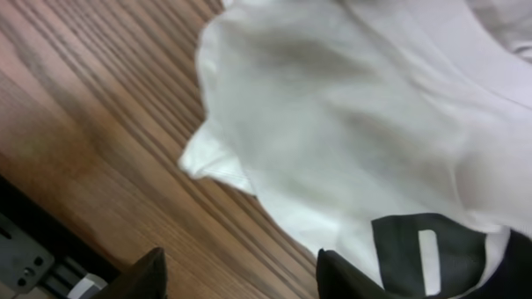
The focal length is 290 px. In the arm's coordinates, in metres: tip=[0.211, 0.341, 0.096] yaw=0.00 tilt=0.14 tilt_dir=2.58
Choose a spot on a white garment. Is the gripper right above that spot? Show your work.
White garment: at (367, 127)
Going straight down, the gripper lands at: (266, 158)
Error right in the picture ≈ 0.060 m
Error up in the picture ≈ 0.024 m
Picture right, in the arm's axes = (cos(yaw), sin(yaw)) = (cos(0.00), sin(0.00)) = (1.000, 0.000)
Picture up, in the arm's axes = (-sin(yaw), cos(yaw)) = (0.000, 1.000)
Move = error right * picture right + error up * picture up = 0.060 * (1.000, 0.000) + 0.024 * (0.000, 1.000) = (0.060, 0.024) m
New position = tip + move = (0.211, 0.341) + (0.060, 0.024) = (0.271, 0.365) m
Length of the move = sqrt(0.060^2 + 0.024^2) = 0.065 m
Lined up (within 0.02 m)? 0.065 >= 0.02, so no
